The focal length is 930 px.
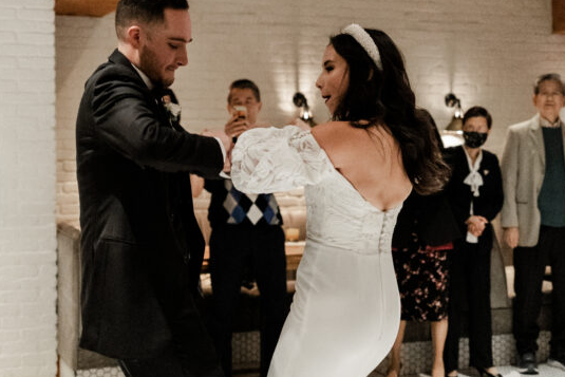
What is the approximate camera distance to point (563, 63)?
807 centimetres

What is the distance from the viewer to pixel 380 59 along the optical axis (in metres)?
2.76

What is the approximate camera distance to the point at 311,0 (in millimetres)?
7285

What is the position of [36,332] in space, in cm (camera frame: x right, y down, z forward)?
(-149, 87, 576)

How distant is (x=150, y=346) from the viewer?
2.48m

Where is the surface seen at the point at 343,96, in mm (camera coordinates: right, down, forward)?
(184, -276, 2787)

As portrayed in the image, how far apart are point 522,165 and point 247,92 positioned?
1783mm

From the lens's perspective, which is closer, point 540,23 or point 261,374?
point 261,374

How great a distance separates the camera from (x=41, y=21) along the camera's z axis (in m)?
5.70

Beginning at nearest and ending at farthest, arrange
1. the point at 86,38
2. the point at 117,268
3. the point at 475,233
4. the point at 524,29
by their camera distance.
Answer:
the point at 117,268 < the point at 475,233 < the point at 86,38 < the point at 524,29

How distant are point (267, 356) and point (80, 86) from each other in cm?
256

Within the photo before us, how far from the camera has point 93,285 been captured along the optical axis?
249cm

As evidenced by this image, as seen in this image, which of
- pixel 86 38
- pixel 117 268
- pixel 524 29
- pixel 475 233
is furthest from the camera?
pixel 524 29

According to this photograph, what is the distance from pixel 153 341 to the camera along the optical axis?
2.49 metres

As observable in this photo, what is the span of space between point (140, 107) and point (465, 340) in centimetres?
414

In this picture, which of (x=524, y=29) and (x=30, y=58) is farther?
(x=524, y=29)

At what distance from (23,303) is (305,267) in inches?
132

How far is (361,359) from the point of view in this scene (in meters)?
2.79

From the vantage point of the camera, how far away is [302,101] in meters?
7.16

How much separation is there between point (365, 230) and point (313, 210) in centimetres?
17

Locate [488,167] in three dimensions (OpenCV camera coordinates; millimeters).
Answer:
(1247, -128, 5617)

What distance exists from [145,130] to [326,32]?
5220 millimetres
